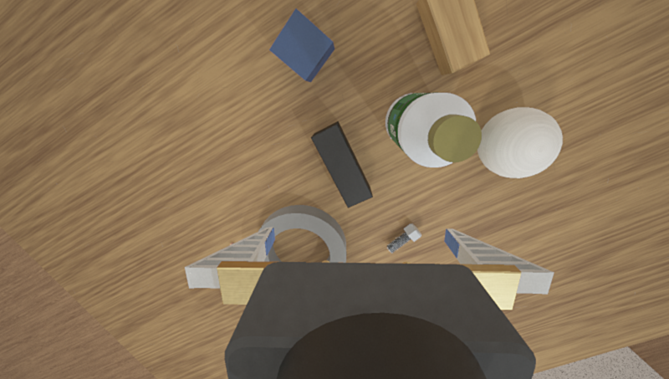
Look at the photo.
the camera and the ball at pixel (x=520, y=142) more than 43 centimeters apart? Nope.
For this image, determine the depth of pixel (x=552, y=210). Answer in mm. 312
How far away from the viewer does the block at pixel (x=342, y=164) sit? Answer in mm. 269
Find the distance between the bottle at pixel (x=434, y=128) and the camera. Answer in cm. 17.2
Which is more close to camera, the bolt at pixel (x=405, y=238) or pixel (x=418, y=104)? pixel (x=418, y=104)
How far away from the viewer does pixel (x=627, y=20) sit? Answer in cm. 24.4
